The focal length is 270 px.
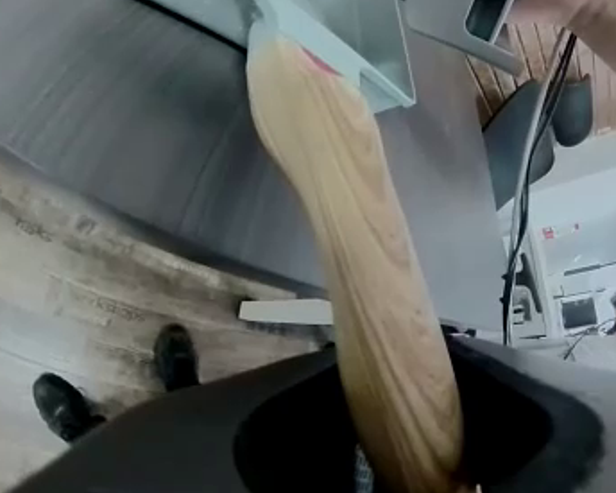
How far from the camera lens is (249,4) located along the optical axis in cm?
8.0

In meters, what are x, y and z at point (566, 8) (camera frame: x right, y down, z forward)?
(0.095, -0.097, 0.049)

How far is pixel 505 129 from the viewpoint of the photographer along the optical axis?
60.4cm

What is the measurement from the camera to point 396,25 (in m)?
0.139

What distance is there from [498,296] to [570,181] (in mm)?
924

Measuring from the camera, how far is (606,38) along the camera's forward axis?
0.045 metres

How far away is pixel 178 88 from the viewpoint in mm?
89

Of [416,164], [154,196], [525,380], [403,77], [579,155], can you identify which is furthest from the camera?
[579,155]

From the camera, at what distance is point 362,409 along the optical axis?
2.90 inches

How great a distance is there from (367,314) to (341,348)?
14mm

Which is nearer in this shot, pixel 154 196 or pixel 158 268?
pixel 154 196

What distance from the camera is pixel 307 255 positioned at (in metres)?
0.117

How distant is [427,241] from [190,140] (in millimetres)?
172

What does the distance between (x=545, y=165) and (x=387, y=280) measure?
1.152 meters

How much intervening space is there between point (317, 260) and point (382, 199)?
0.049m

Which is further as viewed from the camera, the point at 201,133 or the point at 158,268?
the point at 158,268

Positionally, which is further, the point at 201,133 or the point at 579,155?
the point at 579,155

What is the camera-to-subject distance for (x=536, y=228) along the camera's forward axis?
0.997 m

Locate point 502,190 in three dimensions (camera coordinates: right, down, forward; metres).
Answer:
(0.726, -0.203, 0.830)

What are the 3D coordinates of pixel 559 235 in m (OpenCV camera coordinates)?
(1.293, -0.017, 1.012)

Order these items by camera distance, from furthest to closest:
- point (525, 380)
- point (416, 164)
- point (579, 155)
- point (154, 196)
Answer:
point (579, 155) → point (416, 164) → point (154, 196) → point (525, 380)

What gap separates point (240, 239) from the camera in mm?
100

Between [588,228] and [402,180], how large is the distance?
1547mm
